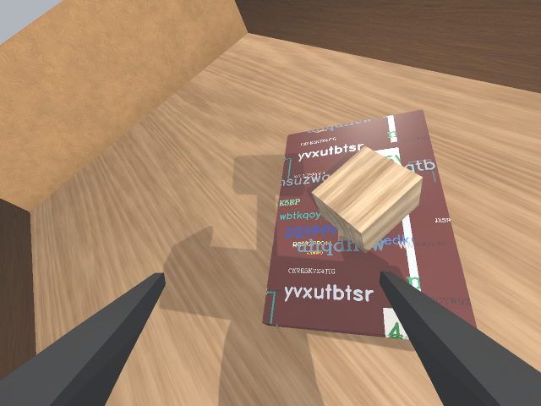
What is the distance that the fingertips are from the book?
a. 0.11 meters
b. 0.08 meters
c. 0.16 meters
a
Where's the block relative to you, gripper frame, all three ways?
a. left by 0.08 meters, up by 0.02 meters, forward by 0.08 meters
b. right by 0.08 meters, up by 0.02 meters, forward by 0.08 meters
b
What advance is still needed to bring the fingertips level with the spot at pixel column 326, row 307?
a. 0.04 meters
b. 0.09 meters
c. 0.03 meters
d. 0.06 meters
d
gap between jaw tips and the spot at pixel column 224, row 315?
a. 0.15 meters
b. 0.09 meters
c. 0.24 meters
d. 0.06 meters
a
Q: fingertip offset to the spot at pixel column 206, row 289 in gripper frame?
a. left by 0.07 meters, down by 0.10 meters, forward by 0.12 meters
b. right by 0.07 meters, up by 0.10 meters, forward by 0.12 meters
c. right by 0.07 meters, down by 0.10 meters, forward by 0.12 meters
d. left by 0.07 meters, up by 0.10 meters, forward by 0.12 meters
a
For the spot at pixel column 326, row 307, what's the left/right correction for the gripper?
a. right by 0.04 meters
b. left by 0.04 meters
a
